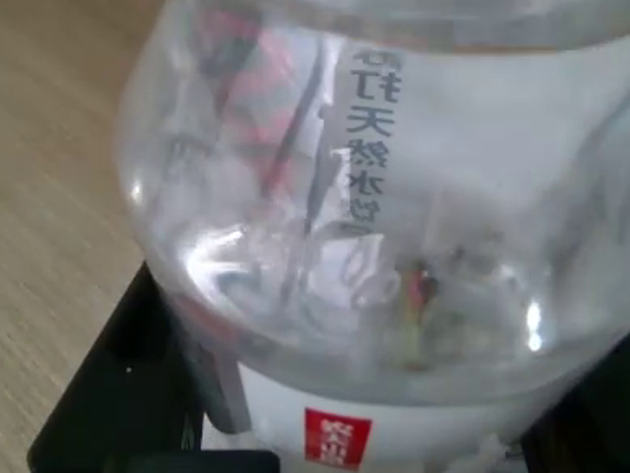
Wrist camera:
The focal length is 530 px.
* **depth of the spot at (x=86, y=268) (centimetres):** 31
* **distance from the spot at (x=78, y=269) to the spot at (x=38, y=399) (centimetres):** 8
* **camera depth of the spot at (x=76, y=78) (centimetres):** 39
* **measured depth of the spot at (x=38, y=399) (centimetres):** 26
